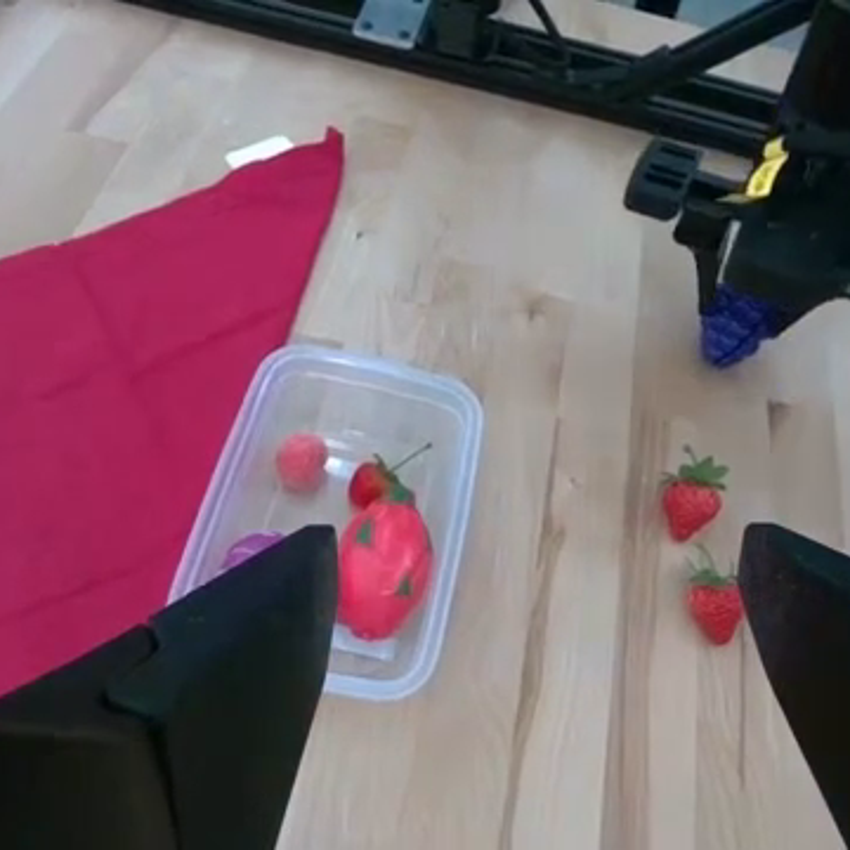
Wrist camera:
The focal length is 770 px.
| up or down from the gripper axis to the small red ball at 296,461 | down |
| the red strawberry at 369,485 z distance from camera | 40.0 cm |
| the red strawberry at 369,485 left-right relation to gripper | left |
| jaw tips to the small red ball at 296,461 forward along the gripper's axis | 28.1 cm |
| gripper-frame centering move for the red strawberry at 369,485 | left: 6.7 cm / down: 10.7 cm |
